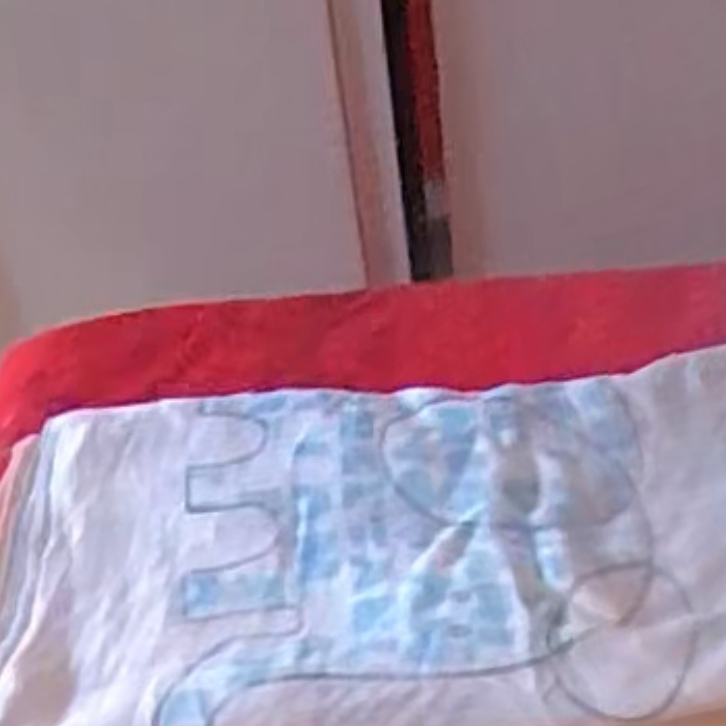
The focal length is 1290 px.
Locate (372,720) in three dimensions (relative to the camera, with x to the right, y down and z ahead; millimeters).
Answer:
(4, 151, 540)

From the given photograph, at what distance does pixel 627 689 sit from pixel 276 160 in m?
0.858

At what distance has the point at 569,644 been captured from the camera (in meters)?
0.544

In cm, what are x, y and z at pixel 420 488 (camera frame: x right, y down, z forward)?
(2.8, 6.2, 63.6)

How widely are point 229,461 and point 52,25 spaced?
65.7 centimetres

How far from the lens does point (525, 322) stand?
817mm

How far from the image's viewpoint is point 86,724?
22.10 inches

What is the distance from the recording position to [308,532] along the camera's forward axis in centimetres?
63.4

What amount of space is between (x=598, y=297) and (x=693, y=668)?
0.346m

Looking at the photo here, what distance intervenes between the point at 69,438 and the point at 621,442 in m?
0.299

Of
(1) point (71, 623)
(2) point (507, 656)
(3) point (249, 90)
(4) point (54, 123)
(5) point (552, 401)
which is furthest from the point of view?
(4) point (54, 123)

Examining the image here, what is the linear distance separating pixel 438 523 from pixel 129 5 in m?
0.641

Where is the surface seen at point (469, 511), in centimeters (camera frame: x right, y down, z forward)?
(5.2, 7.2, 62.3)

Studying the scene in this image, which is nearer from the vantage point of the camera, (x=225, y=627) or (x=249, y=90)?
(x=225, y=627)

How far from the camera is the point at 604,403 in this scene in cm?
67.4

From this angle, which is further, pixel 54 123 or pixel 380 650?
pixel 54 123

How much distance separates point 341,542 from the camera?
62.6 cm

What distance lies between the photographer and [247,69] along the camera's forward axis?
1157mm

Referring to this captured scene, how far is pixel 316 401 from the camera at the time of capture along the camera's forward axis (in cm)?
70.3

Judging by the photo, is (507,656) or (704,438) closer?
(507,656)

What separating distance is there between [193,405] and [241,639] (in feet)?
0.544

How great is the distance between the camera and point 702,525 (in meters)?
0.604

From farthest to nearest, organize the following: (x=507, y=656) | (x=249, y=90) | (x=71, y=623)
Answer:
(x=249, y=90), (x=71, y=623), (x=507, y=656)
